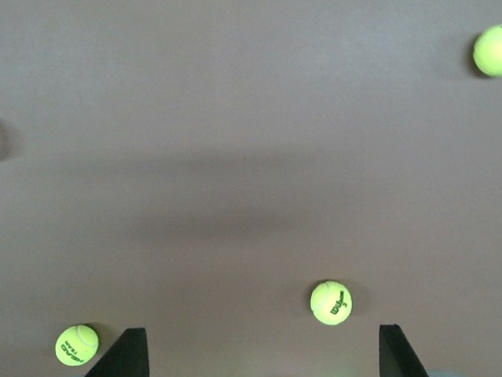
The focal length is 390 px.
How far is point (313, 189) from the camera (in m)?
0.64
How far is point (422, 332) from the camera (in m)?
0.69
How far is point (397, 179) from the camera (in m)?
0.63
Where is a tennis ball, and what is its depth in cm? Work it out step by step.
Pixel: (501, 50)
Endpoints: (501, 24), (501, 75)
Apparent size = 75 - 24 = 51 px
Actual size ≈ 6.6 cm
Distance from the camera = focal length × actual size / apparent size = 390 × 6.6 / 51 = 50.5 cm
